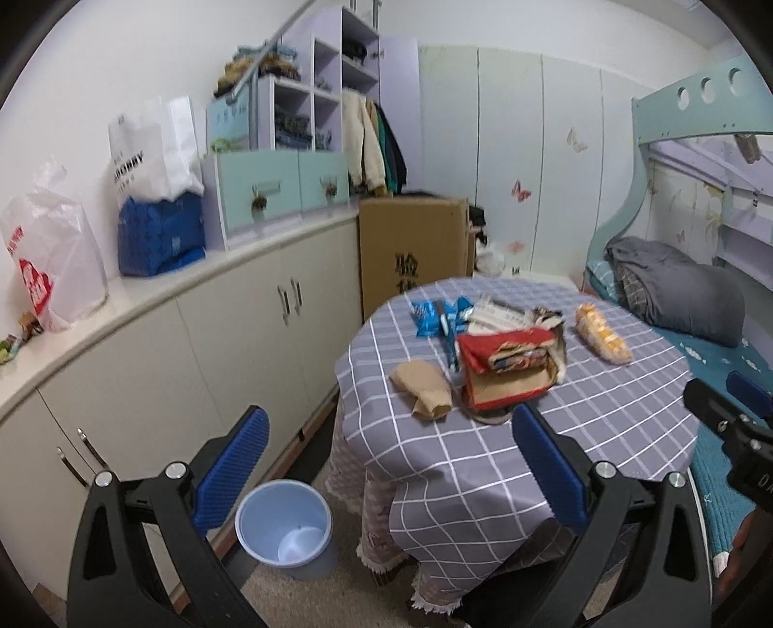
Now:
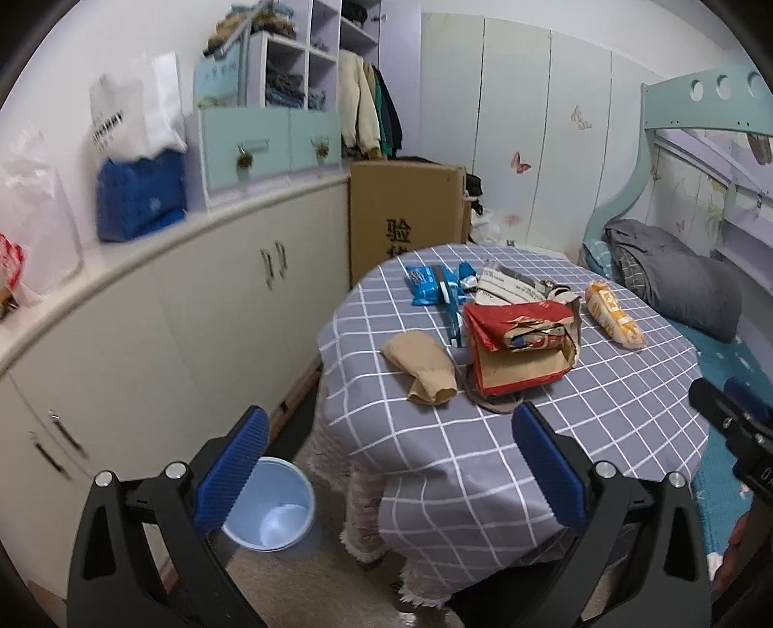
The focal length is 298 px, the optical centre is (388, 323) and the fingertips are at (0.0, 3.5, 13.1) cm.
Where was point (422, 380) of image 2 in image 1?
[423, 399]
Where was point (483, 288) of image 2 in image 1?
[475, 320]
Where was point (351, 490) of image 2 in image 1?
[365, 500]
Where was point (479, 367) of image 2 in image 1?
[470, 387]
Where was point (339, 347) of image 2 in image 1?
[354, 375]
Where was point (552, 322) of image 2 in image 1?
[534, 346]
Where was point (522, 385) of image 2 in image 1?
[508, 400]
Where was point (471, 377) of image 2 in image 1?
[465, 396]
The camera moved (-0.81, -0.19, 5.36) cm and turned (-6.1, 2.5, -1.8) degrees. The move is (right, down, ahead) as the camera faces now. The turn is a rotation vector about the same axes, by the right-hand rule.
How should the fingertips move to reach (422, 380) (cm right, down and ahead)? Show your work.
Match in image 1: (423, 399)
Lens distortion: too large to triangulate
Estimated depth ≈ 23.5 cm
Right of the camera = (x - centre x) × depth / focal length = (422 - 388) × 23.5 / 298 = 2.7 cm
Down from the camera = (y - centre y) × depth / focal length = (380 - 323) × 23.5 / 298 = 4.5 cm
From the fingertips = (right, down, depth) - fingertips = (2.7, 4.5, 23.5) - (0.0, 3.5, 13.1) = (2.7, 1.0, 10.4) cm
Is that point where the fingertips would close? no
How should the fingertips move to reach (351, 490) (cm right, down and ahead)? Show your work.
Match in image 1: (365, 500)
Lens distortion: too large to triangulate
Estimated depth ≈ 30.0 cm
Right of the camera ≈ -4.3 cm
Down from the camera ≈ 19.1 cm
From the fingertips = (right, down, depth) - fingertips = (-4.3, 19.1, 30.0) - (0.0, 3.5, 13.1) = (-4.3, 15.6, 16.9) cm
Is that point where the fingertips would close? no
